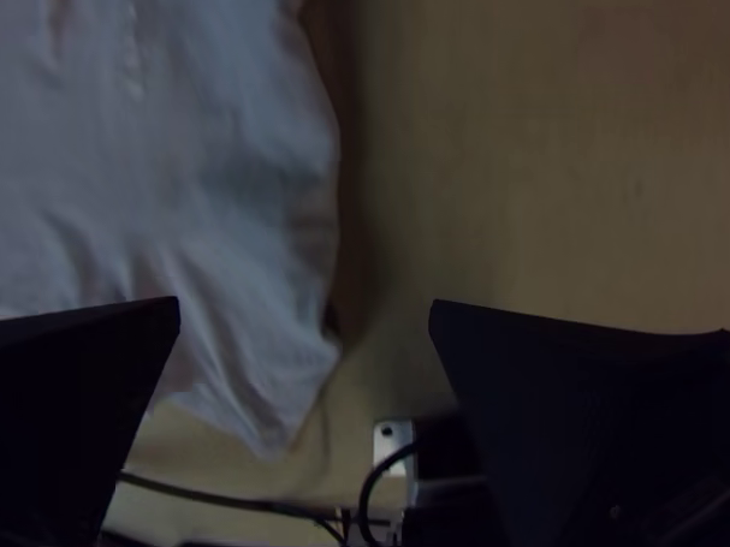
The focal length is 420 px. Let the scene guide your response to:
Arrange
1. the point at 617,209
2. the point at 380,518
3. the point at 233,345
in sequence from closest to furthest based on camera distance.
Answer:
the point at 617,209, the point at 233,345, the point at 380,518

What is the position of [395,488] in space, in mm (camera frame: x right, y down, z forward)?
(29, 171, 296)

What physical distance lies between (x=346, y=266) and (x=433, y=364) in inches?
3.29

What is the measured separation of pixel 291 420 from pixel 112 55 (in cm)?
26.0

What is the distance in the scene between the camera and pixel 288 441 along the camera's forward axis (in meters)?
0.278

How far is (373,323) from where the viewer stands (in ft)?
0.787

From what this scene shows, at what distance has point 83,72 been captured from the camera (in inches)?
7.29

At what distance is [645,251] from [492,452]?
0.202m

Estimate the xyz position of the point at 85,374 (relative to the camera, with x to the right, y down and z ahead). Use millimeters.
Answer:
(-50, 21, 63)

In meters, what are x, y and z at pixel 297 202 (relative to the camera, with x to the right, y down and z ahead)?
(-0.034, -0.036, 0.206)

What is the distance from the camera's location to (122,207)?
219mm

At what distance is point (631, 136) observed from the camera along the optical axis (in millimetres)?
192

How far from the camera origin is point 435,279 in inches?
8.96

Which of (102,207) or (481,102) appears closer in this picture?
(481,102)

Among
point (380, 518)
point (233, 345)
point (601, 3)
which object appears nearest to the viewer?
point (601, 3)

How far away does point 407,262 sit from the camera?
0.225 m

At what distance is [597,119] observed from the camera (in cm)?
19.0

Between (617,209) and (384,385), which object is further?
(384,385)

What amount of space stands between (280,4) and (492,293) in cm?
19.2

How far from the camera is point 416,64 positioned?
0.184 metres

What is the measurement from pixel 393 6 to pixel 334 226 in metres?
0.118

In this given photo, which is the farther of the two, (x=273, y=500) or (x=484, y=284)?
(x=273, y=500)

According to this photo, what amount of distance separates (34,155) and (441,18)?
0.895ft
